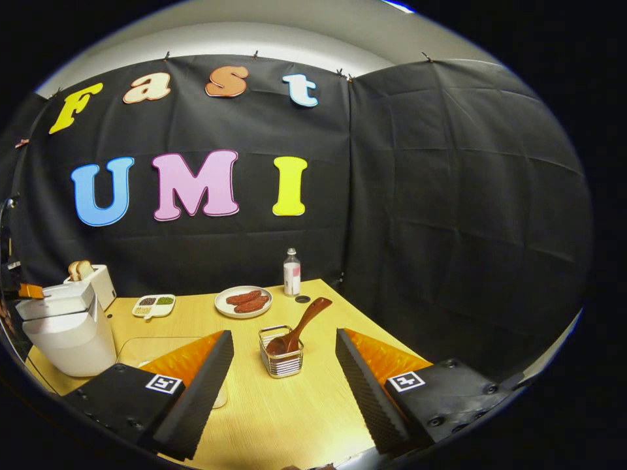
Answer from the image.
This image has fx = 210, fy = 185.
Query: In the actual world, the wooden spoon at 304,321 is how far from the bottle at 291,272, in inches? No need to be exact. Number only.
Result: 14
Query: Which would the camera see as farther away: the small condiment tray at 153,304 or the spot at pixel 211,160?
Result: spot at pixel 211,160
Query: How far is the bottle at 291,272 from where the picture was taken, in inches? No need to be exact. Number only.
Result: 29
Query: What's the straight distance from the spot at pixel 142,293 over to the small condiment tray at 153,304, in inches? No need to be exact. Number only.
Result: 8
